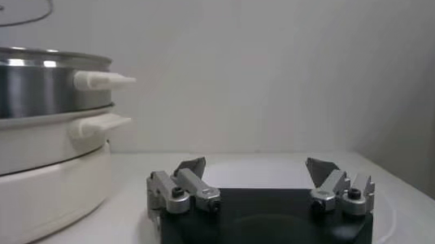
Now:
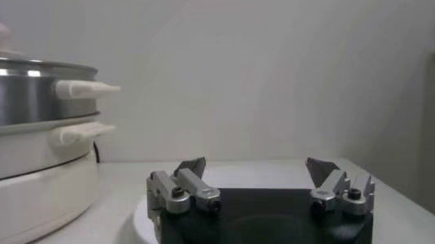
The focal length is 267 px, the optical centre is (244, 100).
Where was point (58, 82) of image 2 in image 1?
[77, 73]
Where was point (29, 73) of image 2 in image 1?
[45, 64]
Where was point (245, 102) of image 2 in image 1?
[257, 95]
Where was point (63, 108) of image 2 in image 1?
[80, 100]
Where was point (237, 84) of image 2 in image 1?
[249, 77]
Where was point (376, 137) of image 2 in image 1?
[389, 132]
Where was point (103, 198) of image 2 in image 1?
[117, 191]
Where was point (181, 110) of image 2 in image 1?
[192, 102]
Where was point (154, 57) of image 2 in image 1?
[165, 48]
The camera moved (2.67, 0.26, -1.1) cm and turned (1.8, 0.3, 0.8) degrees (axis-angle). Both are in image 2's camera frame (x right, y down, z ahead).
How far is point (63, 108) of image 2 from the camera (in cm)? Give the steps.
Match in image 1: (80, 100)
Lens distortion: small
With the camera's turn undone = (80, 100) rotated by (-1.8, -0.3, -0.8) degrees = (78, 111)
Disparity in x = 78 - 63 = 15 px
Pixels from centre = 78 - 244 = -166 px
Depth = (focal length * move right - pixels from centre * move ahead) / disparity = (267 * 2.67 - (-166) * (-1.1)) / 15 = (712.89 - 182.6) / 15 = 530.29 / 15 = 35.4 cm
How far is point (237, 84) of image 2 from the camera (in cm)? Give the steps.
Match in image 1: (249, 77)
Lens distortion: small
With the camera's turn undone = (249, 77) rotated by (-1.8, -0.3, -0.8) degrees = (247, 85)
Disparity in x = 247 - 237 = 10 px
Pixels from centre = 247 - 244 = 3 px
Depth = (focal length * move right - pixels from centre * move ahead) / disparity = (267 * 2.67 - 3 * (-1.1)) / 10 = (712.89 - (-3.3)) / 10 = 716.19 / 10 = 71.6 cm
